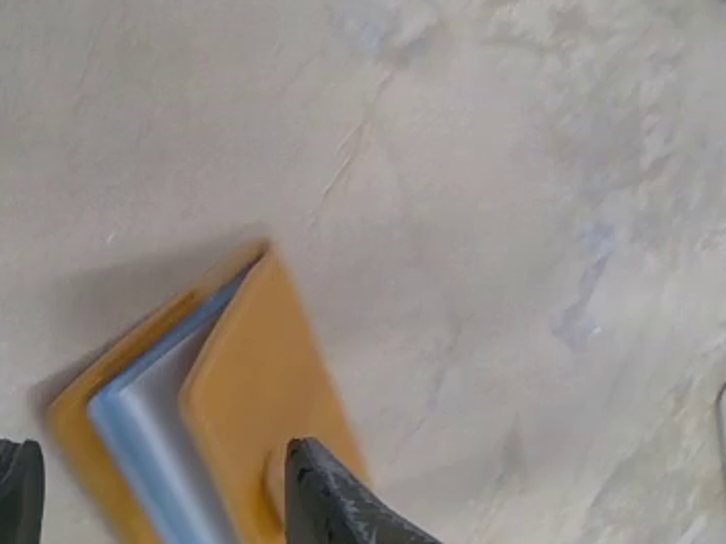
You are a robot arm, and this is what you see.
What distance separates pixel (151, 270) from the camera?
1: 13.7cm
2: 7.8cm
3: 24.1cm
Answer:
3
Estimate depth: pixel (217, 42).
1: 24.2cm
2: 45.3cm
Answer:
1
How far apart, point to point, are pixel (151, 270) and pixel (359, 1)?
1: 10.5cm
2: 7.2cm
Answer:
1
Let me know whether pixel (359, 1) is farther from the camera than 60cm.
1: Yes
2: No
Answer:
2
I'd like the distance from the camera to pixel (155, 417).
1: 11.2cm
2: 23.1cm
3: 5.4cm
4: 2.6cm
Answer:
2
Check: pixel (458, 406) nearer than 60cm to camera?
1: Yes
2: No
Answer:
1
